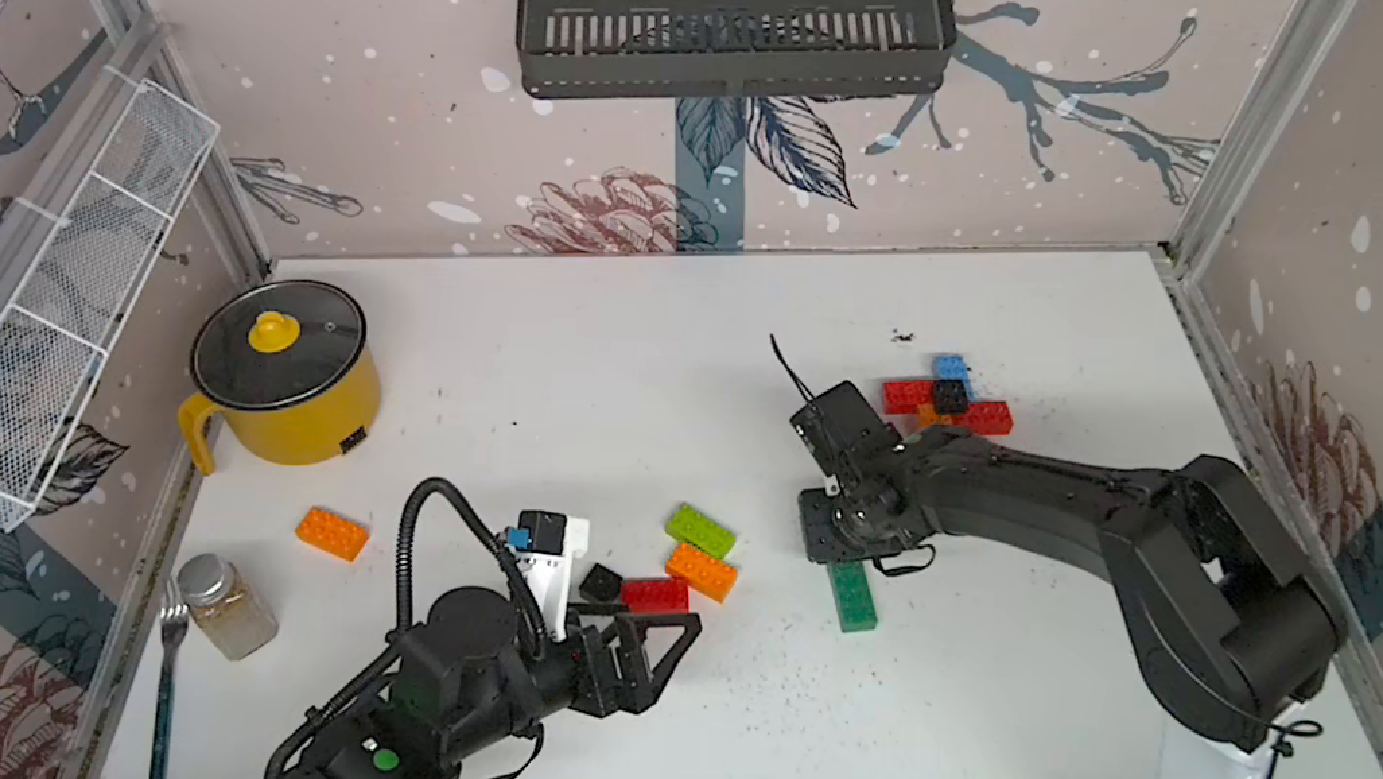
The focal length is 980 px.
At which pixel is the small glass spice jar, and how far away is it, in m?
(226, 608), 0.853 m
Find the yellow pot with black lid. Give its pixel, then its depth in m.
(284, 369), 0.986 m
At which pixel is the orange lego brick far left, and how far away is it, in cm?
(349, 542), 96.8 cm
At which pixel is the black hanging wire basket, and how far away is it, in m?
(608, 24), 1.078 m
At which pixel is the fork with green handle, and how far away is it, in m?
(171, 623), 0.925 m
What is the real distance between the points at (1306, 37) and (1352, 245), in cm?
22.8
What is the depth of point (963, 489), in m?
0.66
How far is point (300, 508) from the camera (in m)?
1.00
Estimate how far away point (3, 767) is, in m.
0.82
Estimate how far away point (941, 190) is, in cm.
120.3
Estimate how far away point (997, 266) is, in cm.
125.5
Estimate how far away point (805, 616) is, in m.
0.93
